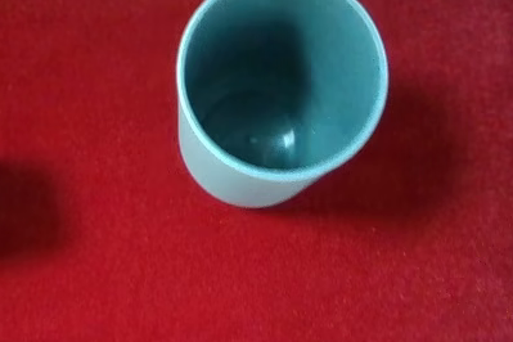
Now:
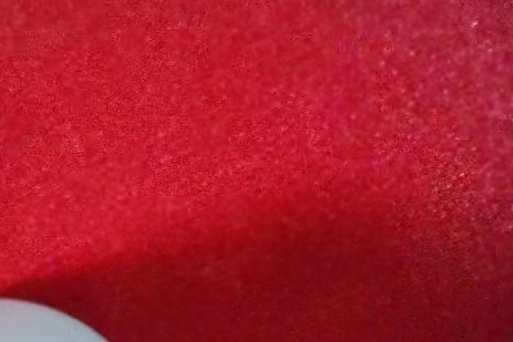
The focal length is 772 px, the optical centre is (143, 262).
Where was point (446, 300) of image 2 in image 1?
[460, 135]
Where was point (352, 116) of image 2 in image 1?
[442, 46]
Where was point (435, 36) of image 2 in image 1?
[484, 25]
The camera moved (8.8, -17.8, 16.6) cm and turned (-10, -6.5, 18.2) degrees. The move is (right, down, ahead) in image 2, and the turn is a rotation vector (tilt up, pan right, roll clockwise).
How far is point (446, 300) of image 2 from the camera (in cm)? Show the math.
In image 1: (460, 135)
Lens distortion: small
Corrected for the turn = (460, 135) rotated by (10, 6.5, -18.2) degrees = (503, -139)
Parallax in y = -139 − 300 = -439 px
Pixels from centre = -139 − 262 = -401 px
Depth = (focal length × move down − pixels from centre × move ahead) / parallax = (772 × (-17.8) − (-401) × 16.6) / (-439) = (-13741.6 − (-6656.6)) / (-439) = -7085 / (-439) = 16.1 cm
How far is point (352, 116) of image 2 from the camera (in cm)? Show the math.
In image 1: (442, 46)
Lens distortion: small
Corrected for the turn = (442, 46) rotated by (10, 6.5, -18.2) degrees = (457, -233)
Parallax in y = -233 − 116 = -349 px
Pixels from centre = -233 − 262 = -495 px
Depth = (focal length × move down − pixels from centre × move ahead) / parallax = (772 × (-17.8) − (-495) × 16.6) / (-349) = (-13741.6 − (-8217)) / (-349) = -5524.6 / (-349) = 15.8 cm
